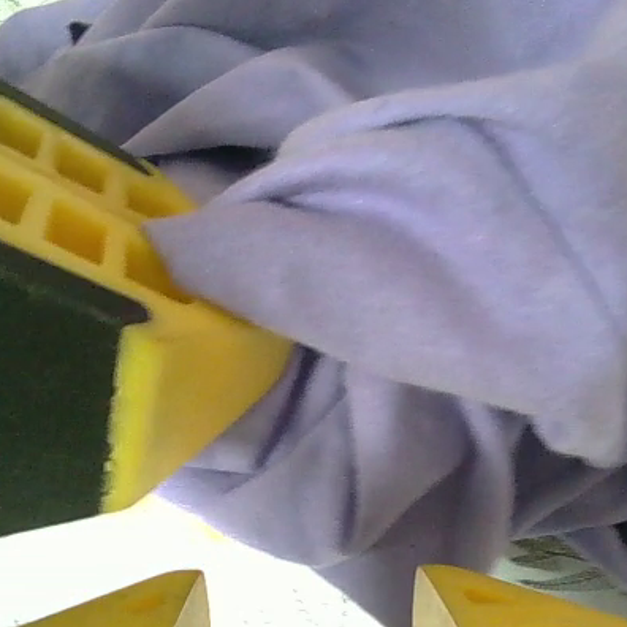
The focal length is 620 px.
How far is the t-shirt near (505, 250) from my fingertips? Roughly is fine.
Around 2 inches.
